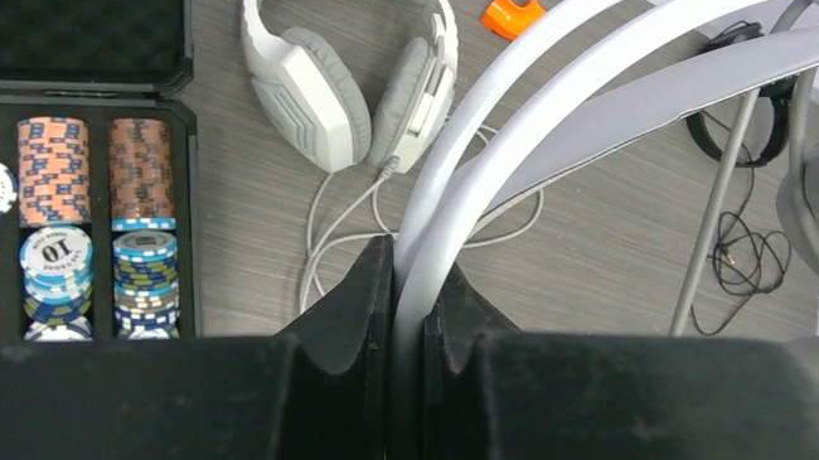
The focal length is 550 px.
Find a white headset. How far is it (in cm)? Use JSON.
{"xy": [309, 92], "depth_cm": 38.7}
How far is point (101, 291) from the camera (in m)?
0.36
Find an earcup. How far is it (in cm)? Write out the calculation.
Position in the image: (297, 35)
Opposite edges: (300, 27), (369, 146)
Apparent span = √((369 − 300)² + (146 − 27)²) = 138 px
Real span ≈ 10.3 cm
Distance from the camera = focal length × real span ÷ apparent span = 550 × 10.3 ÷ 138 = 41.1 cm
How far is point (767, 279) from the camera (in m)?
0.70
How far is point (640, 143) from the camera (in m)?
0.64
